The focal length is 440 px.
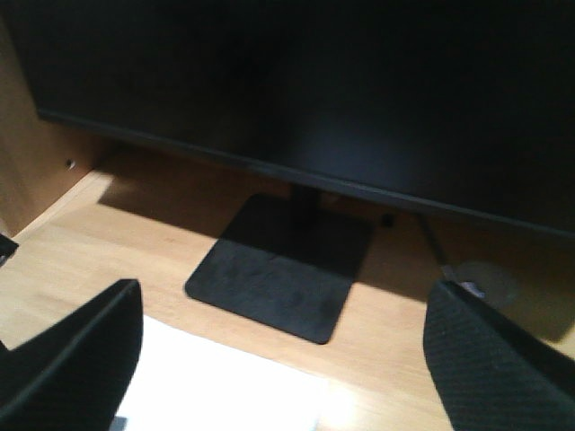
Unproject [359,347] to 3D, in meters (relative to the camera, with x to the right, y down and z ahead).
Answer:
(0.073, 0.146, 0.439)

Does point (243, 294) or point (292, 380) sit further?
point (243, 294)

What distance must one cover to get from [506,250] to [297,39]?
1.306 ft

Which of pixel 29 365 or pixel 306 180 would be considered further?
pixel 306 180

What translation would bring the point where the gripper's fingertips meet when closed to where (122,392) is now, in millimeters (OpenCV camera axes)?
(-39, 16, -14)

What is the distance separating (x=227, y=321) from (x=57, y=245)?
10.11 inches

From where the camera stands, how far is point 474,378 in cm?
9.5

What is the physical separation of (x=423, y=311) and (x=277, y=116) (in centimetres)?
26.4

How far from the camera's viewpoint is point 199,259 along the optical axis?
1.758ft

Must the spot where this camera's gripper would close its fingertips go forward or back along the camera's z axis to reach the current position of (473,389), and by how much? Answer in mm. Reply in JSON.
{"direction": "back", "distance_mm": 25}

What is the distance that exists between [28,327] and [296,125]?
0.35 metres

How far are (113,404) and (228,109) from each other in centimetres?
29.1

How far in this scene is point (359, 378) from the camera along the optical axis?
1.367 ft

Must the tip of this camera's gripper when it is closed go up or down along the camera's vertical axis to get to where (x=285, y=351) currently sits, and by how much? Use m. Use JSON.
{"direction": "down", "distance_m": 0.118}

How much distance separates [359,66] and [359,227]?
11.85 inches

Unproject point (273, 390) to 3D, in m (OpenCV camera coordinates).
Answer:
(-0.011, 0.174, 0.408)

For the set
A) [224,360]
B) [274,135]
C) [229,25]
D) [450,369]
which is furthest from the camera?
[224,360]

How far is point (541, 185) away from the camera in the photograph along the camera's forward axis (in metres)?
0.31

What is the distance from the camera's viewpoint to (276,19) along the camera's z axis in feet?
0.98

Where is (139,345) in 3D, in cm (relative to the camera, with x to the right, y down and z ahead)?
(-3.8, 3.7, 11.6)

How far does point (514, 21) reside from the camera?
252 mm

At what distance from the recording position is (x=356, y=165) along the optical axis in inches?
14.32

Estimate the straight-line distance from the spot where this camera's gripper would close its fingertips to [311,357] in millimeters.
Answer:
334

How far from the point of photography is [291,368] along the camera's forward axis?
422 mm

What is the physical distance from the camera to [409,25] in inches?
10.70

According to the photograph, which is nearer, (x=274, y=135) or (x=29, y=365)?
(x=29, y=365)

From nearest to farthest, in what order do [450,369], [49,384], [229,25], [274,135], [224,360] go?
[49,384] < [450,369] < [229,25] < [274,135] < [224,360]
